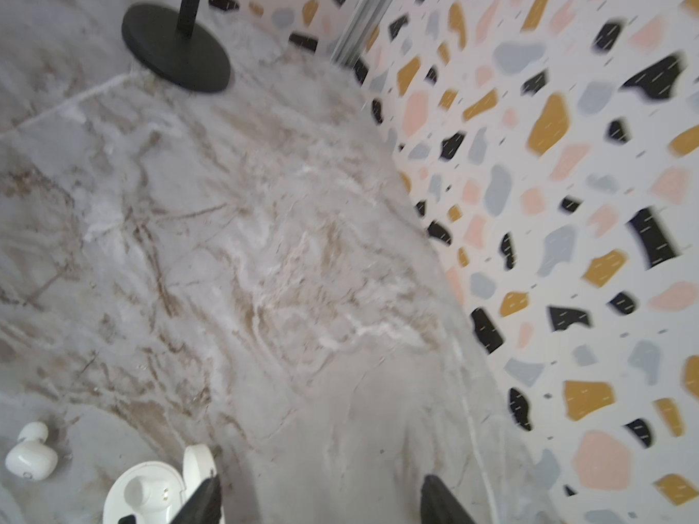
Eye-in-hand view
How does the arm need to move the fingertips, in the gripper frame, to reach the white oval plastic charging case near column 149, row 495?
Using the gripper's own axes, the move from the fingertips to the white oval plastic charging case near column 149, row 495 is 91 mm to the left, 87 mm down and 62 mm forward.
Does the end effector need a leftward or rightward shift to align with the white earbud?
With respect to the fingers, the white earbud is located on the left.
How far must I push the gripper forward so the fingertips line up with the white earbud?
In the gripper's forward direction, the gap from the tips to the white earbud measures 61 mm.
